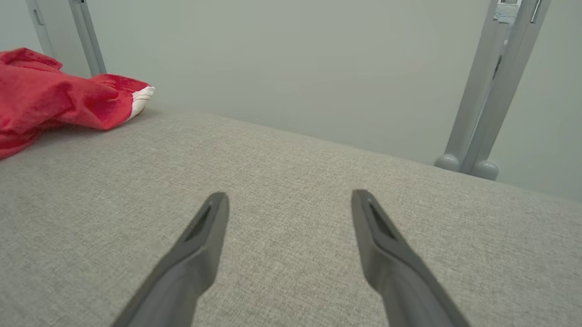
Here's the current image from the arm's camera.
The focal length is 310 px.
Checking: how far is the point at (441, 14) from my camera right now?
A: 87.5cm
B: 49.3cm

B: 49.3cm

closest to cam between the point at (244, 74) and the point at (175, 191)?
A: the point at (175, 191)
B: the point at (244, 74)

A: the point at (175, 191)

Range to the point at (443, 115)?
A: 55.5cm
B: 37.9cm

A: 55.5cm

What's the distance to the point at (504, 178) from the camera position?
A: 19.0cm
B: 32.5cm
C: 11.1cm
D: 55.6cm

D: 55.6cm

the camera and the point at (466, 219) less than 9cm apart?
A: Yes
B: No

B: No

